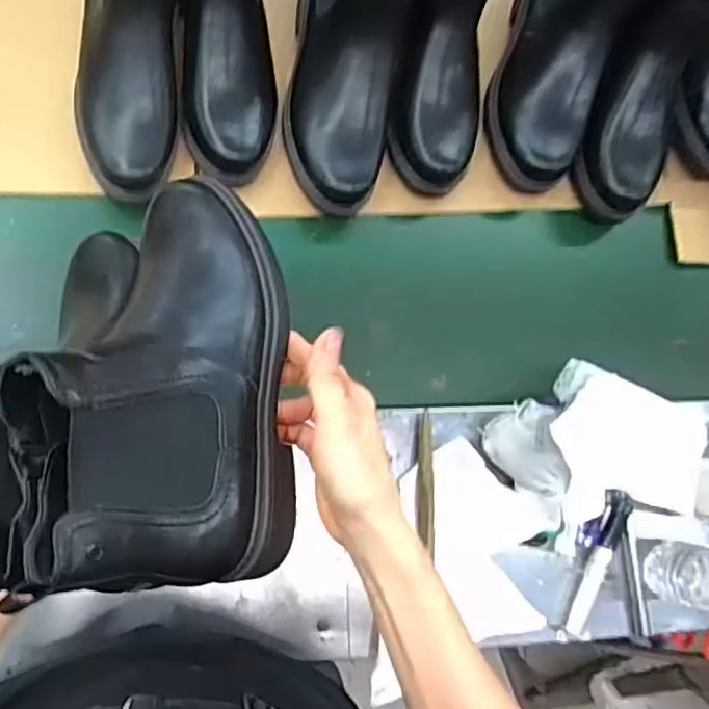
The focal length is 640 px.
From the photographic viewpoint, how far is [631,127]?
0.757 m

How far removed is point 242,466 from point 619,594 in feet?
1.580

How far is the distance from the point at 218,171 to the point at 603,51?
39.5 centimetres

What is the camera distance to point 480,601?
636 millimetres

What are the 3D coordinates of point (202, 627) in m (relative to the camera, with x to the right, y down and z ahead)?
(-0.140, 0.250, 0.549)

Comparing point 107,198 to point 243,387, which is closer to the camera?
point 243,387

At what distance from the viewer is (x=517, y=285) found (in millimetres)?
783

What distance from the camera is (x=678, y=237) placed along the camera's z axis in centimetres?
84.0

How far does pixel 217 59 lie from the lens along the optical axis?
0.603m

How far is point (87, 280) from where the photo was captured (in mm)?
465

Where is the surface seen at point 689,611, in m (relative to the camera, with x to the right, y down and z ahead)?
(0.319, 0.257, 0.689)

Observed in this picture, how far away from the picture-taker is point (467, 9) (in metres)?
0.660

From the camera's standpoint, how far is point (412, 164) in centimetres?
69.8

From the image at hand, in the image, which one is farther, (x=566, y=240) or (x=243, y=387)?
(x=566, y=240)

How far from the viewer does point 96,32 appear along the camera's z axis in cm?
57.2

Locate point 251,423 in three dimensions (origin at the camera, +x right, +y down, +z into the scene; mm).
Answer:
(-64, 43, 380)

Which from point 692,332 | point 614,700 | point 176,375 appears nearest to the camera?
point 176,375

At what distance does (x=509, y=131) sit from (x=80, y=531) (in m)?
0.637

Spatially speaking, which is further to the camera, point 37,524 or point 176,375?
point 176,375

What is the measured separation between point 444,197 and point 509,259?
111 millimetres

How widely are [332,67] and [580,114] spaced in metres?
0.269

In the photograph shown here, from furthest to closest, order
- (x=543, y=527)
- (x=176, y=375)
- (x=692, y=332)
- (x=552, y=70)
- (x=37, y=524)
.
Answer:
(x=692, y=332) → (x=552, y=70) → (x=543, y=527) → (x=176, y=375) → (x=37, y=524)

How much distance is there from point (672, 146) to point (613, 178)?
105mm
